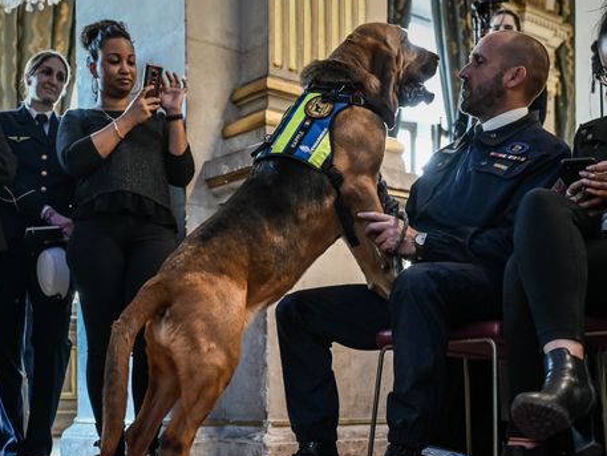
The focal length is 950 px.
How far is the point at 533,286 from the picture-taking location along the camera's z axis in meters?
2.07

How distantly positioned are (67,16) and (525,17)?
4.30m

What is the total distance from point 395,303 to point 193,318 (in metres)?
0.52

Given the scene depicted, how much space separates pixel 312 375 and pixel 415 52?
1.16 meters

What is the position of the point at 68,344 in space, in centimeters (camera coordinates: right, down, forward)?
(-96, 48, 383)

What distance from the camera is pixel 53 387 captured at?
369cm

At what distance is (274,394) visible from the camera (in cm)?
358

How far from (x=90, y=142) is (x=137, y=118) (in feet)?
0.60

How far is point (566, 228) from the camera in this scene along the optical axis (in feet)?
6.85

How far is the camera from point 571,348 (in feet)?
6.44

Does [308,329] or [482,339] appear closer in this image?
[482,339]

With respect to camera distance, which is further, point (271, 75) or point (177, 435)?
point (271, 75)

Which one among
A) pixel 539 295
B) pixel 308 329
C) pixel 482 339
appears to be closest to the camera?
pixel 539 295

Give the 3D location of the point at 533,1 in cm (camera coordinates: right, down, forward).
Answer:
(220, -217, 940)

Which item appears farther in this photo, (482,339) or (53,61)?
(53,61)

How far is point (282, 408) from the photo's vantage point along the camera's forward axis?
11.8ft

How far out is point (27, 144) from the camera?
399 cm

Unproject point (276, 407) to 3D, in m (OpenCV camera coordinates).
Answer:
(-0.10, 0.68, 3.59)

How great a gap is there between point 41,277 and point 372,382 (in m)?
1.38

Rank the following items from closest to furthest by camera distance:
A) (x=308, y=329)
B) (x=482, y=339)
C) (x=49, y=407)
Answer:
1. (x=482, y=339)
2. (x=308, y=329)
3. (x=49, y=407)

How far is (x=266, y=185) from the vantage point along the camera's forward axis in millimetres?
2828

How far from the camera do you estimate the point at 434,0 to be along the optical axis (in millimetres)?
8460

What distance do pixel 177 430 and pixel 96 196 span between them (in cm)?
110
